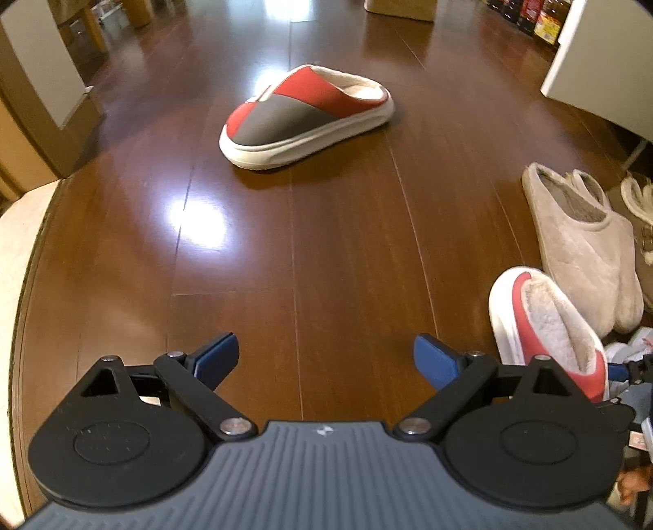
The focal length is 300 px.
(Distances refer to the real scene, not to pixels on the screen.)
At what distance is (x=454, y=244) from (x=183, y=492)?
36.8 cm

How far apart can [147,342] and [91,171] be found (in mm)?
365

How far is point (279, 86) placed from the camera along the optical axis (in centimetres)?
34.8

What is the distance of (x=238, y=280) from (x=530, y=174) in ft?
1.407

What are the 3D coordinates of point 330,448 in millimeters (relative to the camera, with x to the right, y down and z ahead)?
(1, 37, 55)

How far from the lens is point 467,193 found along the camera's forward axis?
386 millimetres

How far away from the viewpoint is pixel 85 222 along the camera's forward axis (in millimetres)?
365

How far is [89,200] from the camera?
38.4 centimetres

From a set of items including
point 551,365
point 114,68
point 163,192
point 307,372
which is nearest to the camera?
point 551,365

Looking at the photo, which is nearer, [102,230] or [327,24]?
[102,230]

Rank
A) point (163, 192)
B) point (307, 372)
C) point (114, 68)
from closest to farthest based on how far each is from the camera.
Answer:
point (307, 372), point (163, 192), point (114, 68)

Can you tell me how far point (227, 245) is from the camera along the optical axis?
347 millimetres

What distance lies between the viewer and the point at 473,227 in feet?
1.188

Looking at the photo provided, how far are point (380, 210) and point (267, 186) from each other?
0.148 meters

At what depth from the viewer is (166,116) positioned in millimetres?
468

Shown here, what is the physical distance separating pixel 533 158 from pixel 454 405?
0.547 meters

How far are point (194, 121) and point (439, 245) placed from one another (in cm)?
44.1

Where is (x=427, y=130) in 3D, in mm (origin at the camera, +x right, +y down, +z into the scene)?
(163, -221, 441)

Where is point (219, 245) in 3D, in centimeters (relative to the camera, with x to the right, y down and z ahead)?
(-12.6, -2.5, 34.7)

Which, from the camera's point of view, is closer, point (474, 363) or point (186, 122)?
point (474, 363)

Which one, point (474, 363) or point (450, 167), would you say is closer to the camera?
point (474, 363)

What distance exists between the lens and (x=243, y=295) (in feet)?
1.052

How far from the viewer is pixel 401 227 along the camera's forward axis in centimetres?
35.9
